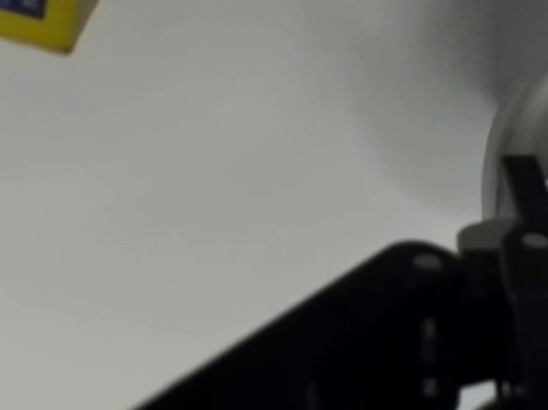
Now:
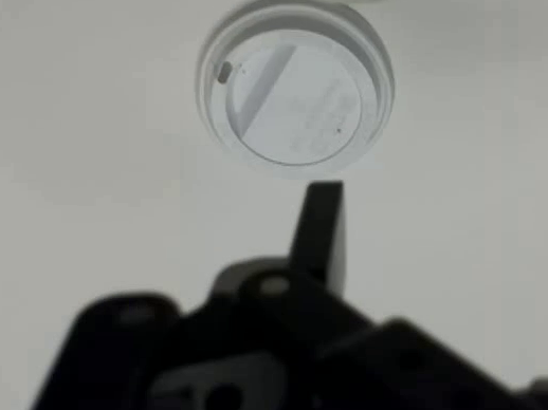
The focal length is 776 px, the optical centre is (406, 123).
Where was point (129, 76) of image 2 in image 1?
[273, 167]
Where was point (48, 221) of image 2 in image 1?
hidden
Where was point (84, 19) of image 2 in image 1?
[186, 111]
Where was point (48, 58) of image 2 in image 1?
[156, 178]
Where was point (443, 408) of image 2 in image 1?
on the gripper
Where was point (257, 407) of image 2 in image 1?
on the gripper
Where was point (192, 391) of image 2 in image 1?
on the gripper
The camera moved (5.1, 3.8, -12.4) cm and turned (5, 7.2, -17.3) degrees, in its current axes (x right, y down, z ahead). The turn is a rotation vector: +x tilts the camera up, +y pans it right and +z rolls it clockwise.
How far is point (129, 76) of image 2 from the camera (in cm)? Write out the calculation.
Match in image 1: (273, 167)
Lens distortion: small
Corrected for the turn = (273, 167) rotated by (-5, -7.2, 17.3) degrees = (152, 179)
Parallax in y = 179 − 76 = 103 px
Pixels from centre = 179 − 123 = 56 px
Depth = (focal length × move down − pixels from centre × move ahead) / parallax = (776 × 3.8 − 56 × (-12.4)) / 103 = (2948.8 − (-694.4)) / 103 = 3643.2 / 103 = 35.4 cm
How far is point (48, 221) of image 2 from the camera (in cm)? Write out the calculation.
Match in image 1: hidden, so can't triangulate
Estimated depth ≈ 38.7 cm
